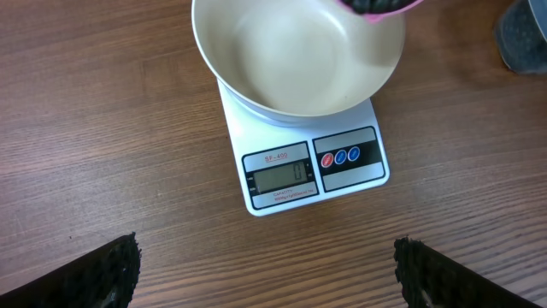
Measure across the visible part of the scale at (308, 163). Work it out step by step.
True size ~ 15.0 cm
Edges: (233, 150), (375, 117)
Size in pixels = sqrt((375 - 233)**2 + (150 - 117)**2) = 146 px
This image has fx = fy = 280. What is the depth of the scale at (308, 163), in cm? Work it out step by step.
Depth = focal length * true size / size in pixels = 280 * 15.0 / 146 = 28.8 cm
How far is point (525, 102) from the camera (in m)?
0.332
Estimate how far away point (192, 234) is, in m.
0.278
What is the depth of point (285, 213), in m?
0.288
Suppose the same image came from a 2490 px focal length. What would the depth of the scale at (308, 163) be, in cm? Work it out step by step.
Depth = focal length * true size / size in pixels = 2490 * 15.0 / 146 = 255.8 cm
